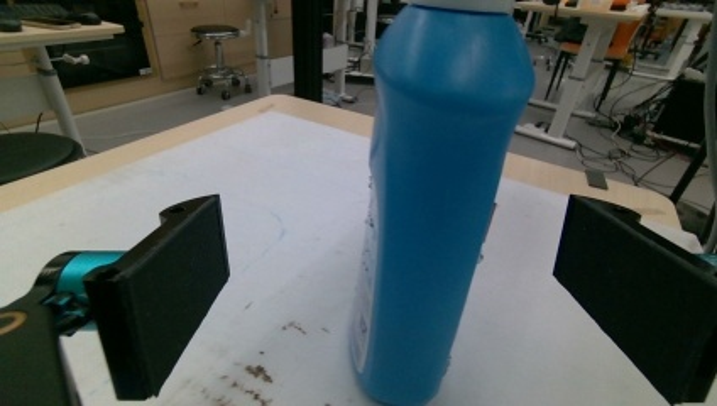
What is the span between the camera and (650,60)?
3.476 meters

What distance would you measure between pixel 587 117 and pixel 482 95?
312.5cm

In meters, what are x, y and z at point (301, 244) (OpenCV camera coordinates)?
(-0.044, 0.032, 0.284)

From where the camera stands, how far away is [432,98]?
104mm

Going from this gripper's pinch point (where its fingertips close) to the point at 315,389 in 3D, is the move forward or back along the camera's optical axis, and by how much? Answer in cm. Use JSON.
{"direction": "forward", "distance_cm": 7.3}

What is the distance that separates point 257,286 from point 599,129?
295.8 cm

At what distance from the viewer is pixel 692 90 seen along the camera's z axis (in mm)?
2085

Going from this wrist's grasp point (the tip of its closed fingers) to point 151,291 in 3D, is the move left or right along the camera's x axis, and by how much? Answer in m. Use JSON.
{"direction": "left", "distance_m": 0.047}

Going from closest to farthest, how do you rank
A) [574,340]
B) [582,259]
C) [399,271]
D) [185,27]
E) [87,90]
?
[582,259]
[399,271]
[574,340]
[87,90]
[185,27]

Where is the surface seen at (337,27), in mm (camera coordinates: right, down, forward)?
(-159, -1309, 2741)

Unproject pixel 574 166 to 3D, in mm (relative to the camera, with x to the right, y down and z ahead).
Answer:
(1187, -199, 2011)

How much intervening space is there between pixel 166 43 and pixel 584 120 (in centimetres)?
294.6

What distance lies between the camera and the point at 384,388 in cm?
16.8

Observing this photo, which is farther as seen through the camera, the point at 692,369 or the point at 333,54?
the point at 333,54

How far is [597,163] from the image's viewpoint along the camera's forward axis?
2.062 metres

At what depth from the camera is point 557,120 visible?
2.232 meters

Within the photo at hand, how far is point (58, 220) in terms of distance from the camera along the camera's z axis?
0.286m

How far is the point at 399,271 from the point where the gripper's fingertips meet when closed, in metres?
0.028

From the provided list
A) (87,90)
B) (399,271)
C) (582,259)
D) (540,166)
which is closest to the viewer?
(582,259)

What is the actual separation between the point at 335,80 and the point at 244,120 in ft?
7.674

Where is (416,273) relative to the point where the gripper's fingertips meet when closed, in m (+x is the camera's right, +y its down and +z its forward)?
(0.011, 0.018, 0.019)

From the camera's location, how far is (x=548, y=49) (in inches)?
175.33

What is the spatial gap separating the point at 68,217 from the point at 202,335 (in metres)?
0.177

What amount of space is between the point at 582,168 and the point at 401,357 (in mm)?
2206

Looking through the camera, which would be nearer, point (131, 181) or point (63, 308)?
point (63, 308)

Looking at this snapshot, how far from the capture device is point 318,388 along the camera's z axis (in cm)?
18.7
